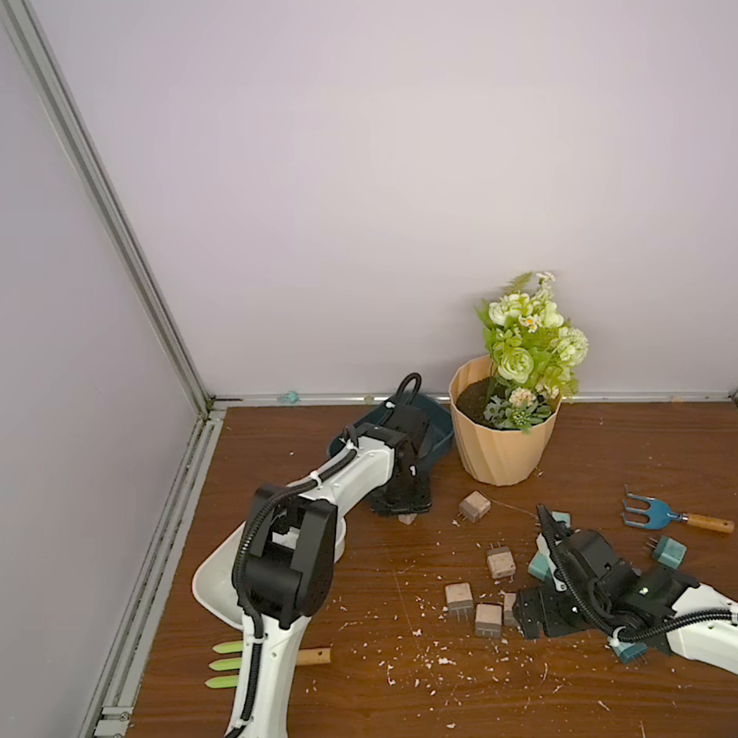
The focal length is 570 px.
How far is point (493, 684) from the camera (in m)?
0.86
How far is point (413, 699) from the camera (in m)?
0.85
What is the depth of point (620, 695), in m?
0.84
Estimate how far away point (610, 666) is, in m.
0.87
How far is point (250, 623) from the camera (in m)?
0.61
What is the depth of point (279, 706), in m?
0.65
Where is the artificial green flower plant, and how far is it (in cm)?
(536, 353), 92.1 cm
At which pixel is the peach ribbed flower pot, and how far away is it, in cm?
(496, 455), 99.1 cm
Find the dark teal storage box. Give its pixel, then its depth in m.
(438, 418), 1.127 m
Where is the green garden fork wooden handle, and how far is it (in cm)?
(306, 657), 86.5 cm
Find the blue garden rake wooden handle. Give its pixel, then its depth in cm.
(660, 514), 104.7 cm
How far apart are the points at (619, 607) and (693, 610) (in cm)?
7.7
